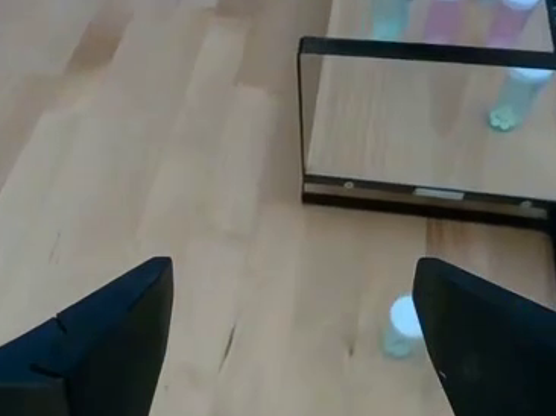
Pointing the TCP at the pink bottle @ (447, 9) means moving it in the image up.
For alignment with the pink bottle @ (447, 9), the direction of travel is right.
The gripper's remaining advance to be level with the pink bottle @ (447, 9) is 32.9 centimeters.
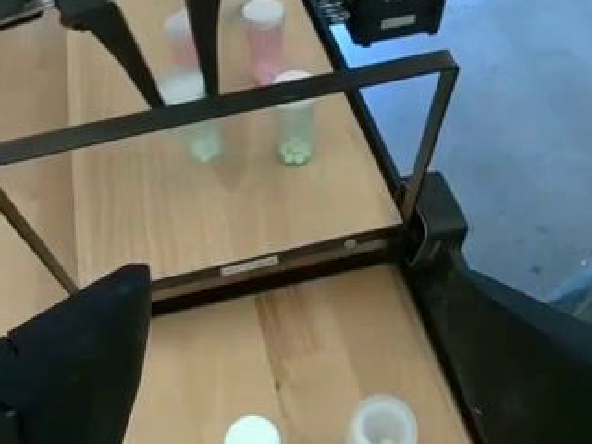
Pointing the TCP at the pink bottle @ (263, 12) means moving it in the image up.
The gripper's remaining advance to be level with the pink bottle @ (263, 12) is 31.8 centimeters.
